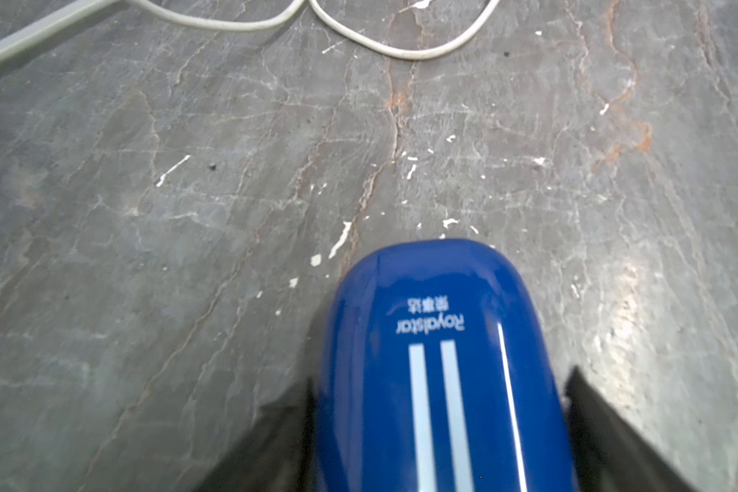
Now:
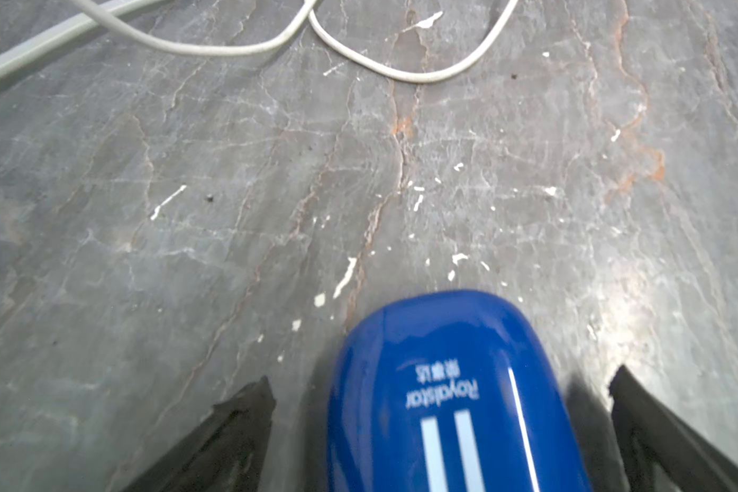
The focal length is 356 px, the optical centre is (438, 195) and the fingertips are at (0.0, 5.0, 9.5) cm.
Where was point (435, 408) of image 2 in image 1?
[422, 336]
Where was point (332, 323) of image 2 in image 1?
[327, 281]
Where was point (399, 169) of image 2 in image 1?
[393, 140]
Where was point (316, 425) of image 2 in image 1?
[312, 369]
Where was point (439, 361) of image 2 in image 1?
[430, 296]
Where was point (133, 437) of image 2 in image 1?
[139, 382]
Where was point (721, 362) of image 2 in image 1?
[699, 319]
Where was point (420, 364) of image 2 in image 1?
[412, 297]
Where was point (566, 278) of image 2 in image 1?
[552, 241]
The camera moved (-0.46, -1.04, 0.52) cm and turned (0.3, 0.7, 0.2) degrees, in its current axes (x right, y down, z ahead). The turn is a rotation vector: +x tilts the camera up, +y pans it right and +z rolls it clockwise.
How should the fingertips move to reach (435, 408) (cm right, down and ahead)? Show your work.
Match in image 1: (422, 336)
Lens distortion: small
Corrected for the turn = (422, 336) rotated by (-0.3, -0.7, -0.2) degrees = (418, 338)
Shift in y = 338 − 408 = -70 px
Pixels from centre = 338 − 195 = 143 px
Depth = (focal length × move down − pixels from centre × move ahead) ÷ shift = (356 × (-1.04) − 143 × 0.52) ÷ (-70) = (-370.24 − 74.36) ÷ (-70) = -444.6 ÷ (-70) = 6.4 cm
Right of the camera ≈ -0.1 cm
Down from the camera ≈ 3.6 cm
From the fingertips = (right, down, depth) − fingertips = (-0.1, 3.6, 6.4) − (0.0, 5.0, 9.5) = (-0.1, -1.4, -3.1) cm
Would closing now pinch that exact spot? no
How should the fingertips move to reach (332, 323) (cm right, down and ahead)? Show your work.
Match in image 1: (327, 281)
Lens distortion: small
Corrected for the turn = (327, 281) rotated by (-0.3, -0.7, -0.2) degrees = (322, 284)
Shift in y = 284 − 323 = -39 px
Pixels from centre = 284 − 195 = 89 px
Depth = (focal length × move down − pixels from centre × move ahead) ÷ shift = (356 × (-1.04) − 89 × 0.52) ÷ (-39) = (-370.24 − 46.28) ÷ (-39) = -416.52 ÷ (-39) = 10.7 cm
Right of the camera ≈ -3.2 cm
Down from the camera ≈ 3.6 cm
From the fingertips = (right, down, depth) − fingertips = (-3.2, 3.6, 10.7) − (0.0, 5.0, 9.5) = (-3.2, -1.4, 1.2) cm
Would closing now pinch that exact spot? no
